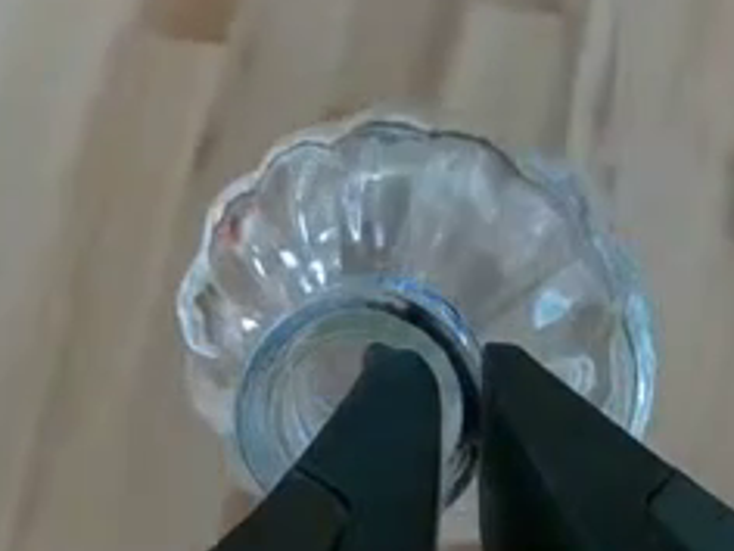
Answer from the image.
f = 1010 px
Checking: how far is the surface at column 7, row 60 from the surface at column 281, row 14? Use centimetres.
11cm or so.

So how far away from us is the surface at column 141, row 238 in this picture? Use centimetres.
Maybe 37cm.

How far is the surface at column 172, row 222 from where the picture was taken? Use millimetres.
That's 365mm.

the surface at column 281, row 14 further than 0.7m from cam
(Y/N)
N

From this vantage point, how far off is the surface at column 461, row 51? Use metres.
Estimated at 0.37m.

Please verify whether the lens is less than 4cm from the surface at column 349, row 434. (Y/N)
N

